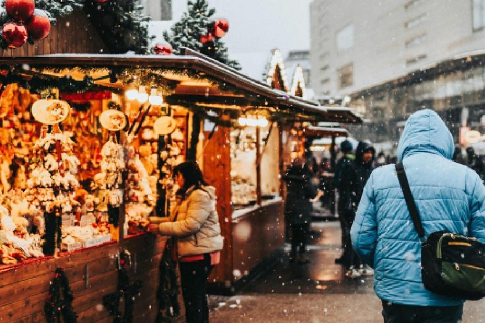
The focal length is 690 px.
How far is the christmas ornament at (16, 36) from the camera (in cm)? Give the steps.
Edge pixels: (2, 35), (27, 35)
Actual size ~ 18.8 cm
Size in pixels = 27 - 2 = 25 px
Distance from the camera = focal length * actual size / size in pixels = 690 * 18.8 / 25 = 518.9 cm
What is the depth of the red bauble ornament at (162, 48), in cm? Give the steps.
Edge pixels: (153, 49), (172, 49)
Actual size ~ 23.8 cm
Size in pixels = 172 - 153 = 19 px
Distance from the camera = focal length * actual size / size in pixels = 690 * 23.8 / 19 = 864.3 cm
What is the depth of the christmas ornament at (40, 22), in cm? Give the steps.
Edge pixels: (38, 8), (38, 40)
Actual size ~ 25.2 cm
Size in pixels = 40 - 8 = 32 px
Distance from the camera = focal length * actual size / size in pixels = 690 * 25.2 / 32 = 543.4 cm
